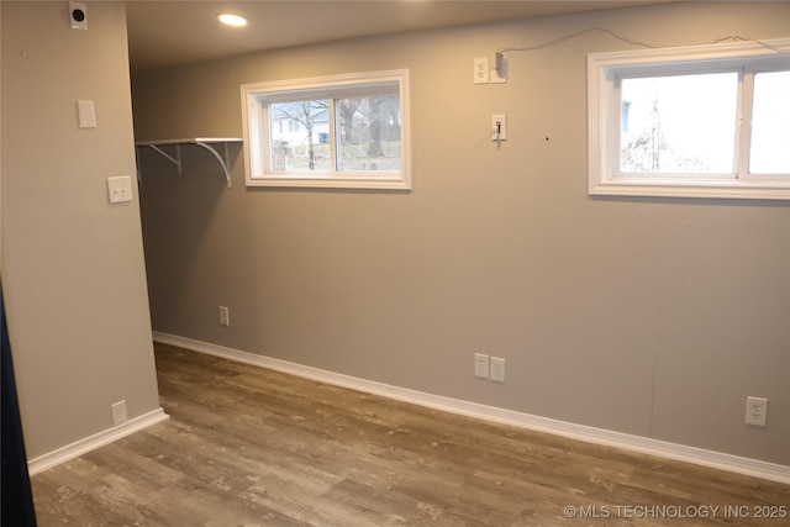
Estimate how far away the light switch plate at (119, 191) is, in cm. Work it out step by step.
Edge pixels: (119, 175), (119, 203)
Real span: about 12.9 cm
Span in the image = 203 - 175 = 28 px
Focal length: about 630 px
Distance = focal length * real span / span in the image = 630 * 12.9 / 28 = 290.2 cm
